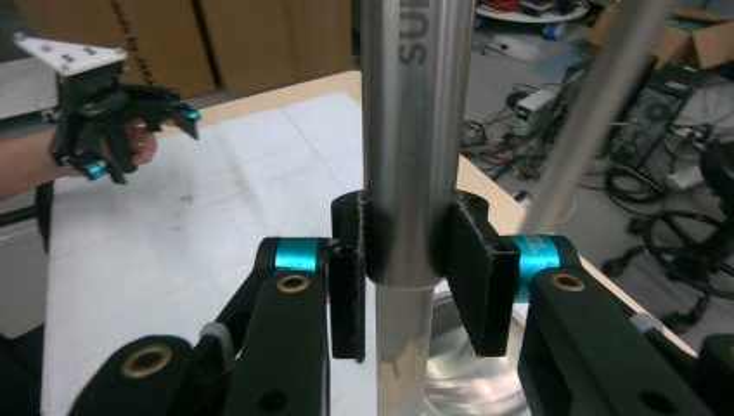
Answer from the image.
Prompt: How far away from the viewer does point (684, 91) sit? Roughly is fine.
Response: 5 feet

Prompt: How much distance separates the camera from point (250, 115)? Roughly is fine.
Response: 2 feet

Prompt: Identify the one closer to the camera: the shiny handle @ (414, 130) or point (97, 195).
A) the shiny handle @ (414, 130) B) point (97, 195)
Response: A) the shiny handle @ (414, 130)

